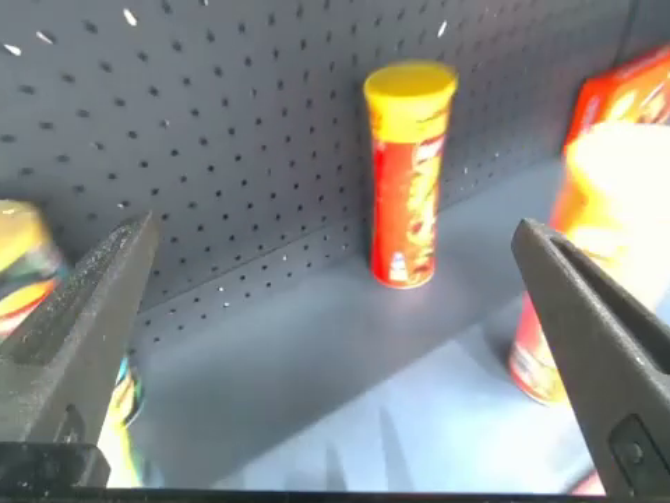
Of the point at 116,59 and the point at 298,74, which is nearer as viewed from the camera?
the point at 116,59

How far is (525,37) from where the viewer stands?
504mm

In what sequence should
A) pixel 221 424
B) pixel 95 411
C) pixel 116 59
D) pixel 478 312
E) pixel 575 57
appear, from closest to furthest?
pixel 95 411
pixel 116 59
pixel 221 424
pixel 478 312
pixel 575 57

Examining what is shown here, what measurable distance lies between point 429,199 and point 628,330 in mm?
336

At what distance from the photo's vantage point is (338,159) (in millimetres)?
443

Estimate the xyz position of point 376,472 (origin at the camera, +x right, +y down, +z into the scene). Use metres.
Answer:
(0.030, 0.163, 0.336)

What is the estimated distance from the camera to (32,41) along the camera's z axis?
0.250 metres

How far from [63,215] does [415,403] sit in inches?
12.23

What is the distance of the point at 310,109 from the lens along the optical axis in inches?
15.50

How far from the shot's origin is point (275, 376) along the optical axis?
0.401 meters

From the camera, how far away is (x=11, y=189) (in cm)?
28.4

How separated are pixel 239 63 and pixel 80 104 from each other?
0.115 metres

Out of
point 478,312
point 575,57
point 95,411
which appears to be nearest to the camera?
point 95,411

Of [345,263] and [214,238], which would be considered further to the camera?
[345,263]

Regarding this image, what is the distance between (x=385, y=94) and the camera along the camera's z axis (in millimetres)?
353

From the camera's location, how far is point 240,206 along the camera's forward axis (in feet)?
1.333

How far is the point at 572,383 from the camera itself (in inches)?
3.89

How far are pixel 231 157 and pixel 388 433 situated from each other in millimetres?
256

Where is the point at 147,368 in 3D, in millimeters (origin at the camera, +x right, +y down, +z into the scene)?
(-174, 108, 406)

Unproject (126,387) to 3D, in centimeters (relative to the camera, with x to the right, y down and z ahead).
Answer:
(-16.8, 11.0, 35.1)

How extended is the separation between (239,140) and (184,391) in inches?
8.70

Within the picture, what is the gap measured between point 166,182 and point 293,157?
116mm

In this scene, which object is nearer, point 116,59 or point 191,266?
point 116,59
